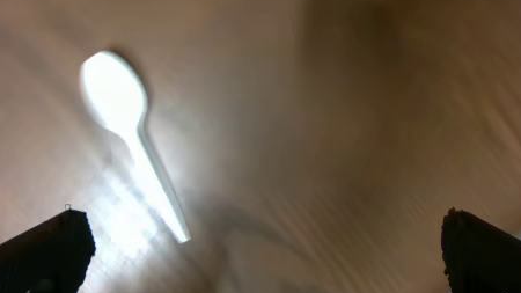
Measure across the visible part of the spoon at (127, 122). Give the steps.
Physical size ≈ 16.9 cm
Edge pixels: (94, 55), (187, 240)
Size in pixels = sqrt((187 - 94)^2 + (240 - 55)^2) = 207 px
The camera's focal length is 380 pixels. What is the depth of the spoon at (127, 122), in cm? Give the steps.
Distance from the camera = focal length * physical size / size in pixels = 380 * 16.9 / 207 = 31.0 cm
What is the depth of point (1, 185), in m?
0.306
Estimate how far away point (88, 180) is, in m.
0.308
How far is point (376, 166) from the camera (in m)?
0.318
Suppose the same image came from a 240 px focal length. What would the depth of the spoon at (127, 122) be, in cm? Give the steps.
Distance from the camera = focal length * physical size / size in pixels = 240 * 16.9 / 207 = 19.6 cm
